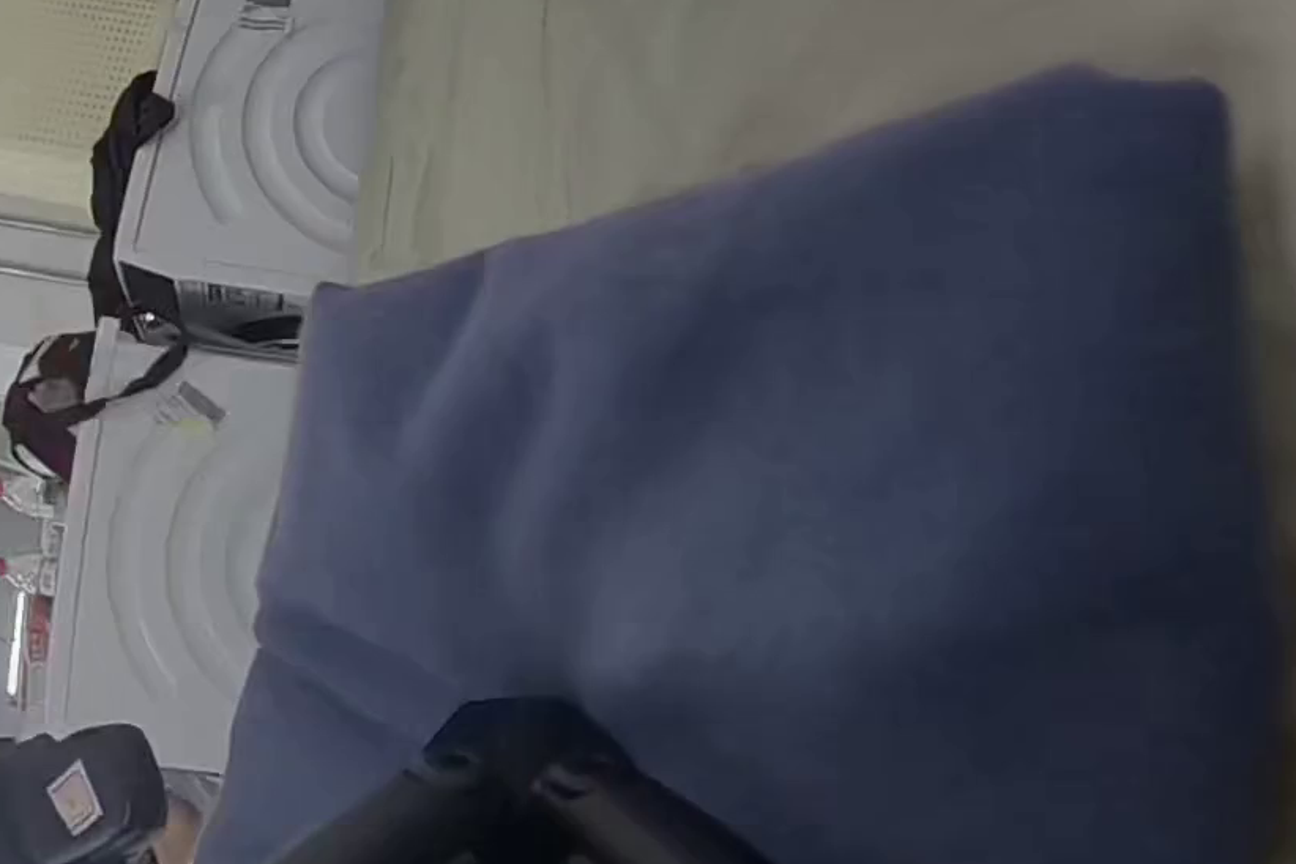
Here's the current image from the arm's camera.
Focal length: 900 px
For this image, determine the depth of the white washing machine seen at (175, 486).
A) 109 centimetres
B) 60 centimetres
A) 109 centimetres
